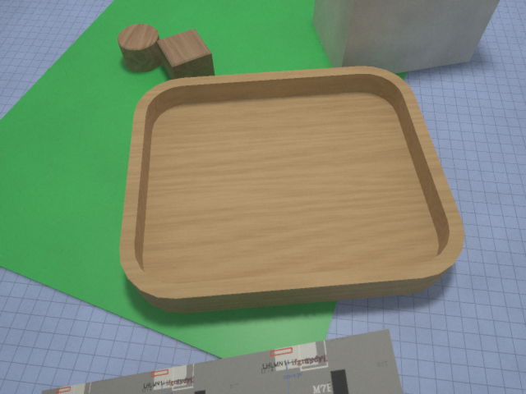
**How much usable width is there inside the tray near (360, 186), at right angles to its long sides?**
5.6 inches

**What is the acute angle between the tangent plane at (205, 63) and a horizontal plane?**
90°

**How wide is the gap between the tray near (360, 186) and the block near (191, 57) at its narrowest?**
0.6 inches

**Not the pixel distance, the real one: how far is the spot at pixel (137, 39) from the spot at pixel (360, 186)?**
7.9 inches

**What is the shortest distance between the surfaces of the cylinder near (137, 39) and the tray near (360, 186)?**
1.7 inches

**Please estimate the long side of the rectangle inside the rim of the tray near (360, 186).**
6.7 inches

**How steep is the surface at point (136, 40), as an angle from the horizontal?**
0°

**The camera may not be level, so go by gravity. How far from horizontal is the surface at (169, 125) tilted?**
0°

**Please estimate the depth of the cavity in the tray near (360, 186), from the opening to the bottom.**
0.7 inches

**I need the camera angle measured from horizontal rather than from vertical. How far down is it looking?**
58°

